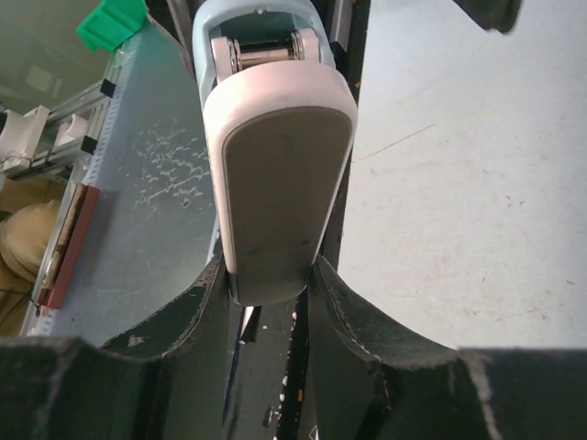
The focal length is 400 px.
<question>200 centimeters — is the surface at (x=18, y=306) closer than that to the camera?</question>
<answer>Yes.</answer>
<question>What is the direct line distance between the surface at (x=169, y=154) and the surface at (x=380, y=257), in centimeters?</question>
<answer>35.6 centimeters.</answer>
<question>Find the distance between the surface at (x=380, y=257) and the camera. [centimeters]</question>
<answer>31.6 centimeters.</answer>
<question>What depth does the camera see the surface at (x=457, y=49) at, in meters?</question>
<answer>0.334 meters.</answer>
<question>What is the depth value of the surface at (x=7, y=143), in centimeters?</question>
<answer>84.0 centimeters.</answer>
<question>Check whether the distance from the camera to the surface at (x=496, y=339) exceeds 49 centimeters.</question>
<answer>No.</answer>
